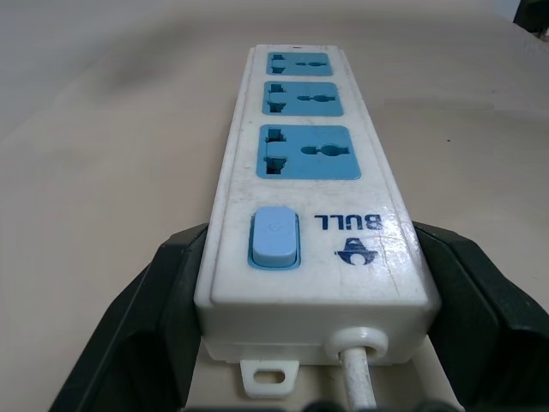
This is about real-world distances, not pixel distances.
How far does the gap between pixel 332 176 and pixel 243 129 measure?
0.04 metres

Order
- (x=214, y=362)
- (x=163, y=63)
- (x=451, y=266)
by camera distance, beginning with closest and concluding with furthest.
1. (x=451, y=266)
2. (x=214, y=362)
3. (x=163, y=63)

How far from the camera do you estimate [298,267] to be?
0.259 feet

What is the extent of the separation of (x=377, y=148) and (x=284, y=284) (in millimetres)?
65

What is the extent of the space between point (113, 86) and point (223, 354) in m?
0.23

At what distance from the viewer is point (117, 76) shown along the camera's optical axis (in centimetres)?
25.6

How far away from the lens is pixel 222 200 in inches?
3.79

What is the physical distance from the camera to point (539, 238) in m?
0.12

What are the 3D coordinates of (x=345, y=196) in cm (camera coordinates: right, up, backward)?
(2.0, 0.3, -9.7)

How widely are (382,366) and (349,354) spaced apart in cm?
2.0

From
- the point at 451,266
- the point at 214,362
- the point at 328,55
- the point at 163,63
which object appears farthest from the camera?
the point at 163,63

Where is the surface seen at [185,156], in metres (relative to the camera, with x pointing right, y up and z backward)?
(-0.046, 0.026, -0.174)

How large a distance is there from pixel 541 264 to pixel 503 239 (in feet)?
0.05

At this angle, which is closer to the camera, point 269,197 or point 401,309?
point 401,309

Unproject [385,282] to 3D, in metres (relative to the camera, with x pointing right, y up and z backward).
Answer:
(0.025, -0.017, -0.076)

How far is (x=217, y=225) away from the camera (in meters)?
0.09

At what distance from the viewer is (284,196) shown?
97 millimetres

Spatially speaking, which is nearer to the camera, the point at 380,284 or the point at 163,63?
the point at 380,284

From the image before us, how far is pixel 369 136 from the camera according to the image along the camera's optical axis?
121mm

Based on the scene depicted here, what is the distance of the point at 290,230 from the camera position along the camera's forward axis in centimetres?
8.3

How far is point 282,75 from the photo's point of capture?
0.527 feet

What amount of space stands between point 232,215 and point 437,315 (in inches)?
2.17
